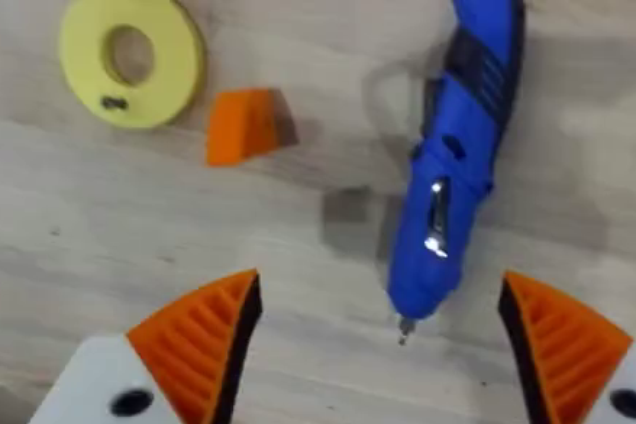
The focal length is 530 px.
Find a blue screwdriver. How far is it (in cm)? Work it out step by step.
Pixel: (471, 94)
Edge pixels: (412, 161), (491, 178)
Span in the image = √((491 − 412)² + (178 − 161)²) = 81 px
Actual span ≈ 5.0 cm
Distance = focal length × actual span / span in the image = 530 × 5.0 / 81 = 32.7 cm
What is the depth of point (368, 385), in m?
0.410
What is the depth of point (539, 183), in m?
0.357
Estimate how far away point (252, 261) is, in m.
0.386
